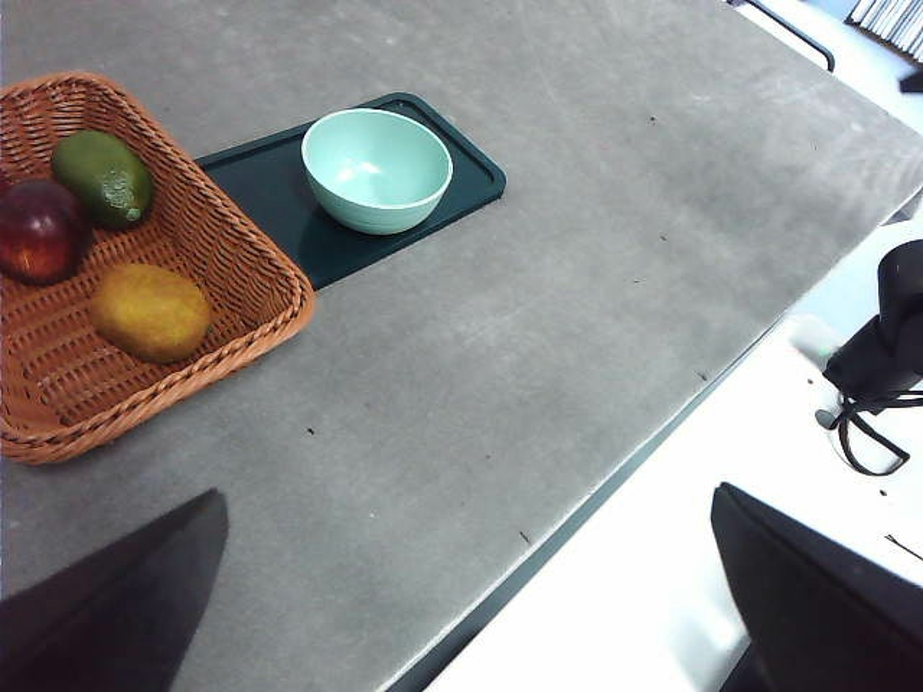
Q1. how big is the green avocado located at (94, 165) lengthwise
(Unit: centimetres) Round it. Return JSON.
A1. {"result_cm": 7}

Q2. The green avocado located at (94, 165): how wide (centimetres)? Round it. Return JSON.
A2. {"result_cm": 5}

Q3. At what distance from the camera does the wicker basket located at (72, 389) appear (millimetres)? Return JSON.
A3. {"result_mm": 411}

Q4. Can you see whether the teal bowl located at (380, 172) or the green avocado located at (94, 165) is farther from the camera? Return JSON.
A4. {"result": "teal bowl"}

